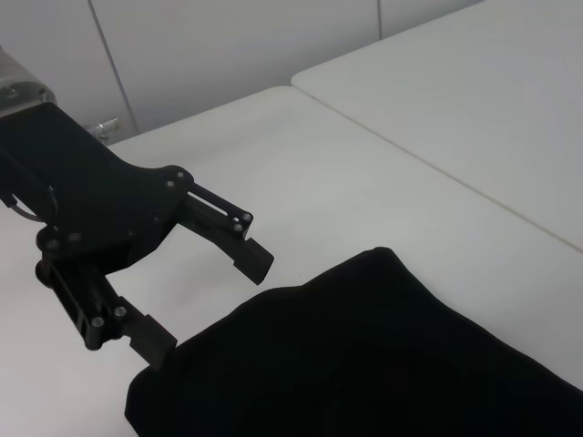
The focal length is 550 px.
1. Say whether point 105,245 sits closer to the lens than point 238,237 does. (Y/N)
Y
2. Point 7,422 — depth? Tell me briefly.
Maybe 37.6 cm.
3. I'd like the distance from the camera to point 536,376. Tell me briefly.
33.7 cm.
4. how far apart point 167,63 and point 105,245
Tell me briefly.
About 53.3 cm apart.
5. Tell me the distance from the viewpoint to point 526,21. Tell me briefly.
About 79.7 cm from the camera.
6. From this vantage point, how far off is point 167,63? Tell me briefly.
Roughly 73.9 cm from the viewpoint.
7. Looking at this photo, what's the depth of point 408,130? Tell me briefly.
Roughly 60.8 cm from the viewpoint.
